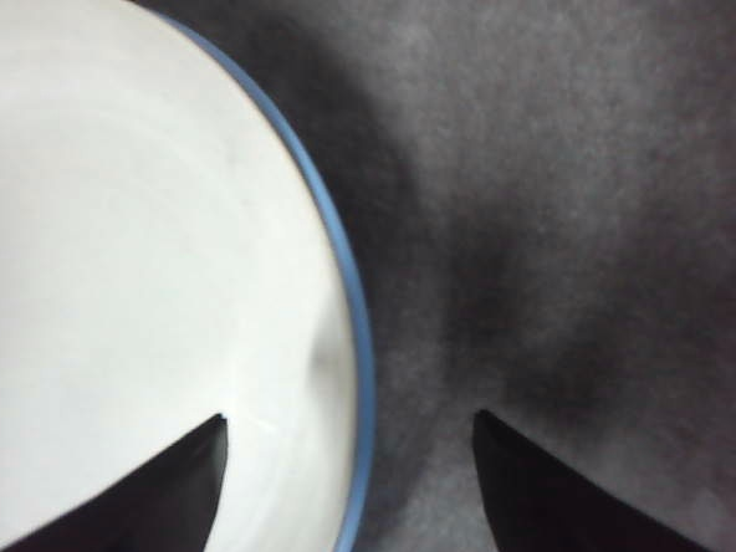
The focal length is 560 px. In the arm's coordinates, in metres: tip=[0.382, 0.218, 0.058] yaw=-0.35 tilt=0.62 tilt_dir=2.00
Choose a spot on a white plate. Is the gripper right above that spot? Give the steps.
White plate: pixel (116, 275)
Going straight down, the gripper lands at: (365, 426)
Offset right in the picture ~ -0.077 m
Offset up in the picture ~ 0.037 m
Picture right, in the arm's axes = (cos(yaw), sin(yaw)) = (cos(-0.35), sin(-0.35)) = (0.939, -0.343)
Picture up, in the arm's axes = (-sin(yaw), cos(yaw)) = (0.343, 0.939)
Move = offset right * picture right + offset up * picture up = -0.077 * (0.939, -0.343) + 0.037 * (0.343, 0.939) = (-0.060, 0.061) m
Goal = tip + move = (0.382, 0.218) + (-0.060, 0.061) = (0.322, 0.279) m
Length of the move = sqrt((-0.060)**2 + 0.061**2) = 0.086 m
Lined up (within 0.02 m)? 0.086 >= 0.02, so no
